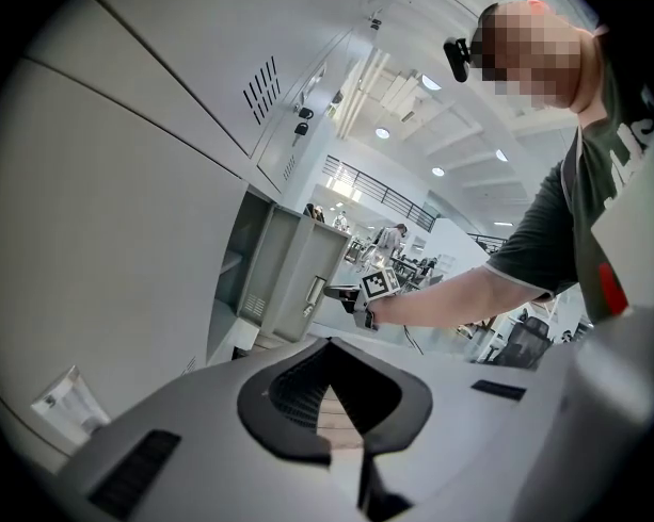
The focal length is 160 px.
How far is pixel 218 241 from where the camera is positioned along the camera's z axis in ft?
0.67

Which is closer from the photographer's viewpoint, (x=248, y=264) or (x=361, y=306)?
(x=361, y=306)

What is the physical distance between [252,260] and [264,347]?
58.1cm

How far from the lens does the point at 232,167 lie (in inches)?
6.31

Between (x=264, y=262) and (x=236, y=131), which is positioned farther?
(x=264, y=262)

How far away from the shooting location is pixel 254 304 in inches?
21.49

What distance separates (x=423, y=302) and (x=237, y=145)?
42.7 cm

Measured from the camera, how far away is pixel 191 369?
8.45 inches

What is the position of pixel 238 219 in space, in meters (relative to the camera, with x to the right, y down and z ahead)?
(-0.297, -0.139, 0.494)

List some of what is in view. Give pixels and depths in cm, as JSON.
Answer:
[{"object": "open door", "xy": [291, 275], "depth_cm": 54.2}]

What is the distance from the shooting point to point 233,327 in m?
0.47

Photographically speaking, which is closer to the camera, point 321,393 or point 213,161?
point 321,393

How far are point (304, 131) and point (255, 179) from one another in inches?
4.94

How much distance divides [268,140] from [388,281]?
36.5 centimetres

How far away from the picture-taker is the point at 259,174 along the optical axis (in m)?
0.25

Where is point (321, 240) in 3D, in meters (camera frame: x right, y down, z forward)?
(-0.017, -0.068, 0.524)

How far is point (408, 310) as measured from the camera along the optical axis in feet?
1.12

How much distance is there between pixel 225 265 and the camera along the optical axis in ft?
1.32
